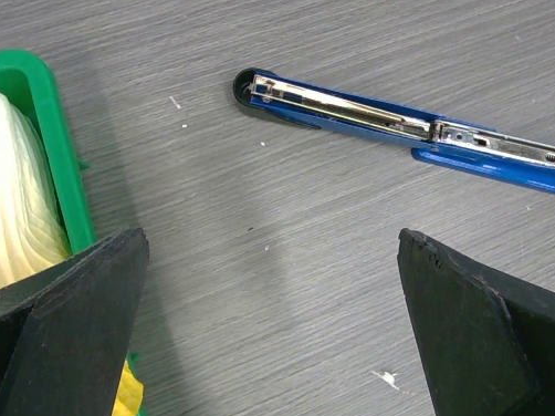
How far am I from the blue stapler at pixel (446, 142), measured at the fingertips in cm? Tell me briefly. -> The gap from the gripper tips to the blue stapler at pixel (446, 142) is around 19.4cm.
